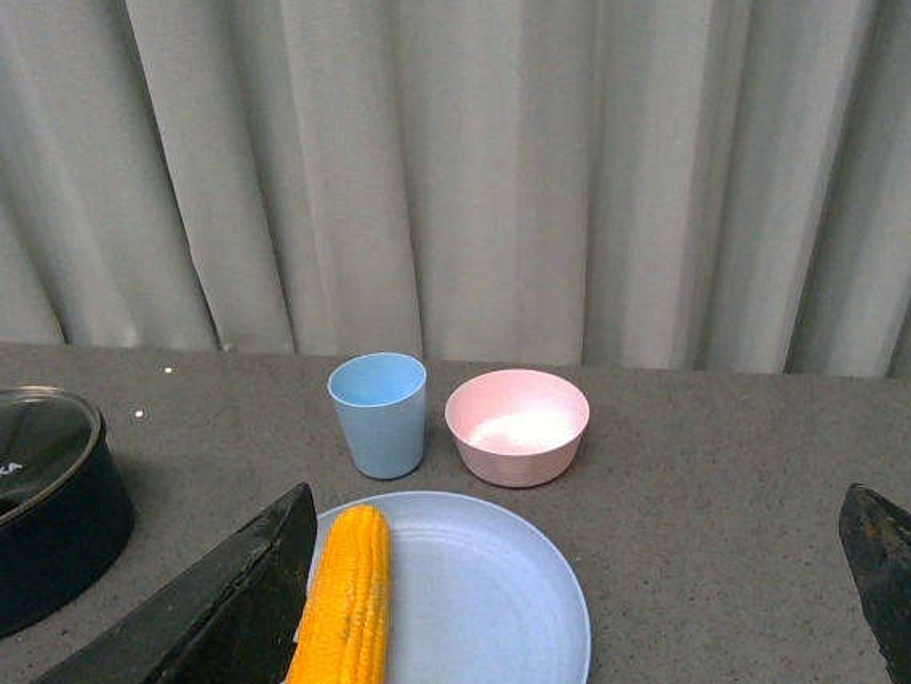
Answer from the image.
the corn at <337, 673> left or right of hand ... left
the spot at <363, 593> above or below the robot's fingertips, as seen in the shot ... below
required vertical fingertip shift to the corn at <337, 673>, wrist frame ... 23.2 cm down
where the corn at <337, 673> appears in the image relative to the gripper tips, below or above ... below
